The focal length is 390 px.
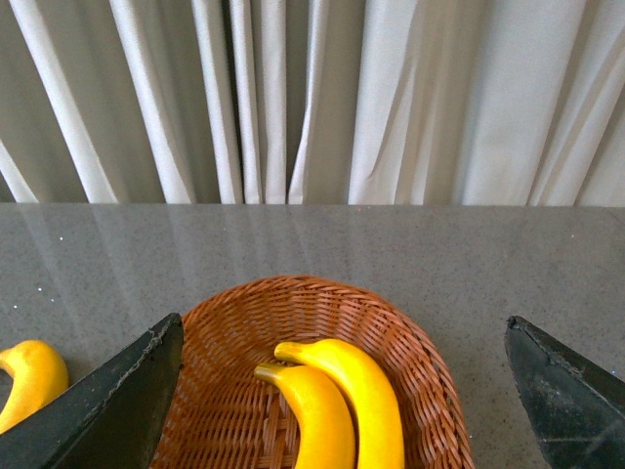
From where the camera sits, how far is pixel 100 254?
53.0cm

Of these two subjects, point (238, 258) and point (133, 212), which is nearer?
point (238, 258)

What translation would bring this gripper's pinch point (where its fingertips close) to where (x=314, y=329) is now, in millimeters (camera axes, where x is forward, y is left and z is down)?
(278, 6, 66)

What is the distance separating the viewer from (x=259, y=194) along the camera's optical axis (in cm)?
63.3

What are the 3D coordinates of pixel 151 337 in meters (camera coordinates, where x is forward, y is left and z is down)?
(0.085, 0.036, 0.022)

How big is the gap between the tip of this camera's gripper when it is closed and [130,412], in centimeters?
5.1

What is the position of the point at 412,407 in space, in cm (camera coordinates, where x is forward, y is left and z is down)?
(29.7, -7.6, 13.0)

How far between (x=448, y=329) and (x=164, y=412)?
36.9 centimetres

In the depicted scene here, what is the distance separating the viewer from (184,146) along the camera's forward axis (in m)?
0.61

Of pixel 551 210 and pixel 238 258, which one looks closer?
pixel 238 258

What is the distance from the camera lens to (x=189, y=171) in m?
0.63

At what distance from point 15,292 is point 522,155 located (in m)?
0.70

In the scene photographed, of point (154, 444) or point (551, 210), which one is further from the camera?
point (551, 210)

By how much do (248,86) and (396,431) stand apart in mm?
447

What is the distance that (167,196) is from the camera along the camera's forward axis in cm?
64.7

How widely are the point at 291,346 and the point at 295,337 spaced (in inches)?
1.58

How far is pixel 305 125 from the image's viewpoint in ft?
1.81

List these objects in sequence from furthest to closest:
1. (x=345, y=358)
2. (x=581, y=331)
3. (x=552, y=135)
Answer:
(x=552, y=135)
(x=581, y=331)
(x=345, y=358)

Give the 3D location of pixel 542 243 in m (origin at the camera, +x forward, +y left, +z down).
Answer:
(0.540, -0.321, 0.007)

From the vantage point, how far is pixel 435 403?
0.906ft

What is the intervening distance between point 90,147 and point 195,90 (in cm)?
18.6

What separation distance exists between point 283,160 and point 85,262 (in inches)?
12.20

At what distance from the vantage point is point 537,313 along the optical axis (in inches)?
16.75

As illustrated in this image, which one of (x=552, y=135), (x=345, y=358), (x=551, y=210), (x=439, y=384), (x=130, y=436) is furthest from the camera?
(x=551, y=210)

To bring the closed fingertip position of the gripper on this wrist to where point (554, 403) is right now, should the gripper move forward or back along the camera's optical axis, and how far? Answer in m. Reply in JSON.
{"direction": "back", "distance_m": 0.018}

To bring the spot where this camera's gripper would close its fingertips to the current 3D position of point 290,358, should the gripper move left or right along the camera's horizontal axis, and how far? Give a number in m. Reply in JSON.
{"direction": "left", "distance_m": 0.027}

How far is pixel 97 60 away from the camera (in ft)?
1.82
